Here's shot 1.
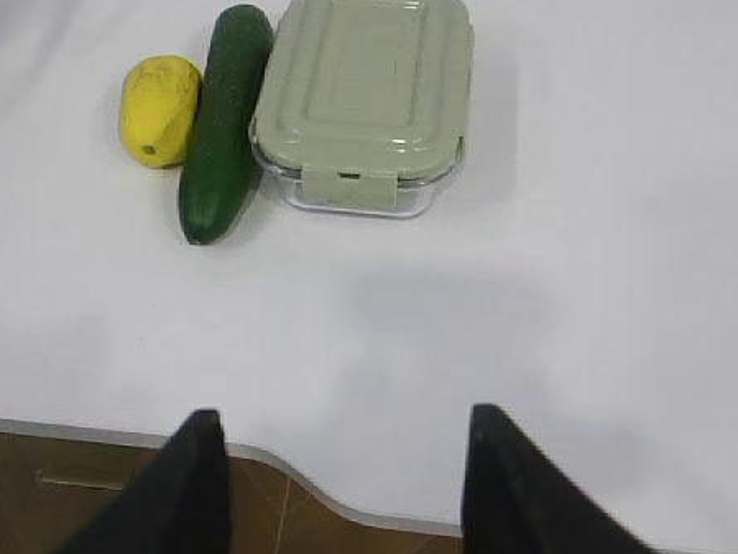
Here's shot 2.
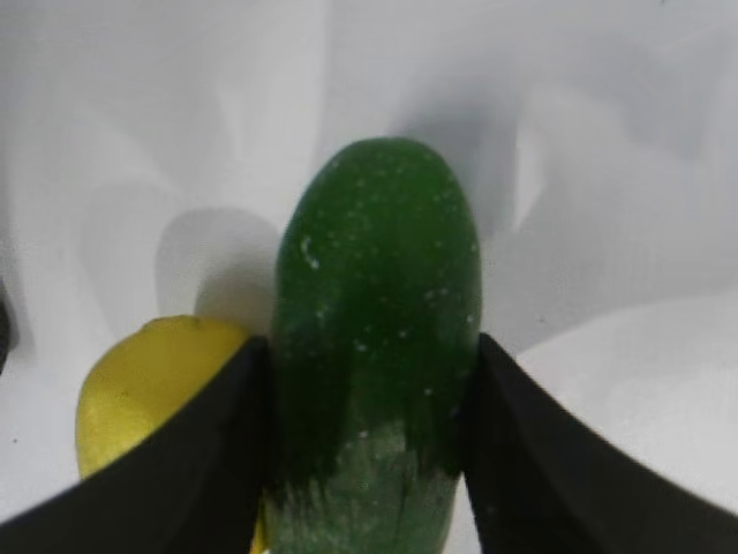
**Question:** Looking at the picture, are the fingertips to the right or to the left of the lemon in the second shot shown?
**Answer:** right

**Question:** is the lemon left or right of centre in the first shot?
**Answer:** left

